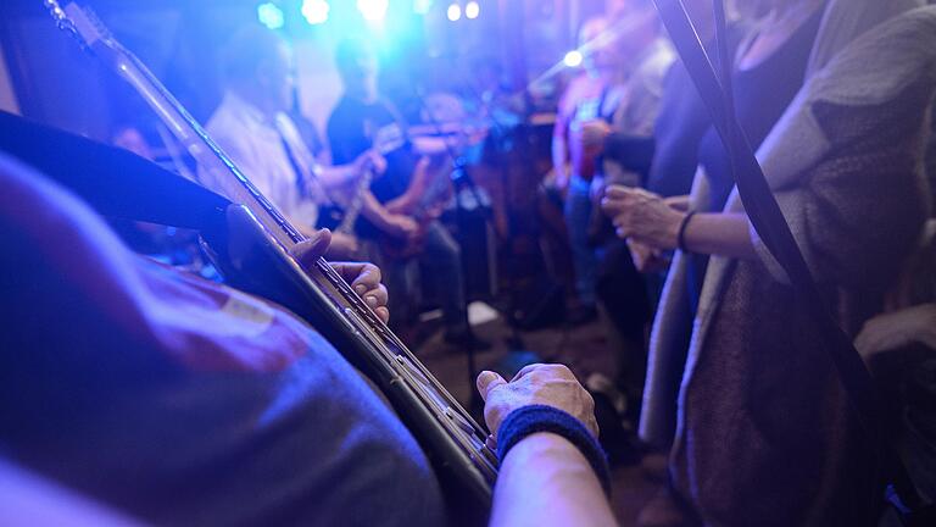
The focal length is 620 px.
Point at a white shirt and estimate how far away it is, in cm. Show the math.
Position in the image: (266, 157)
Edge pixels: (218, 106), (317, 217)
Apparent span = sqrt((317 - 218)**2 + (217 - 106)**2) = 149 px
Actual span ~ 54.4 cm
Distance = focal length * actual span / apparent span = 620 * 54.4 / 149 = 226.4 cm
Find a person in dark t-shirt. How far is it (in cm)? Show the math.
Position in the image: (396, 186)
Edge pixels: (343, 42), (460, 344)
Apparent span = sqrt((460 - 343)**2 + (344 - 42)**2) = 324 px
Actual span ~ 165.3 cm
Distance = focal length * actual span / apparent span = 620 * 165.3 / 324 = 316.3 cm
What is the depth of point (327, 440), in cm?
74.4
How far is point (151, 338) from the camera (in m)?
0.66
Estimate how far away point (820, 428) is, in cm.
143.0
